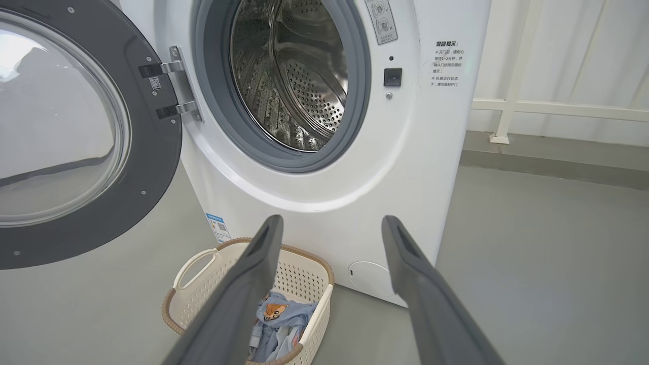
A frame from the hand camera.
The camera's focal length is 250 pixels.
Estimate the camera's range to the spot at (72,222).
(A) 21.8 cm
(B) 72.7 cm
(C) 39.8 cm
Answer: (C) 39.8 cm
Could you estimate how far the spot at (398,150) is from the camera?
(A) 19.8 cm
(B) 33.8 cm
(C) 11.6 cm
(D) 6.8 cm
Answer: (B) 33.8 cm
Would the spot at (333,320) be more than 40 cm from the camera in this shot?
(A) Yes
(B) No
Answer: (A) Yes
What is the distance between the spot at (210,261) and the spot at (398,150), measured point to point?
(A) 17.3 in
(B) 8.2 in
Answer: (A) 17.3 in
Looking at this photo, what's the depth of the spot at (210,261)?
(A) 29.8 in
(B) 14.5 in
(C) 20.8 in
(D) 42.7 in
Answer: (C) 20.8 in
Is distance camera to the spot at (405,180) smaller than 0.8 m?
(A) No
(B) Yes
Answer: (B) Yes
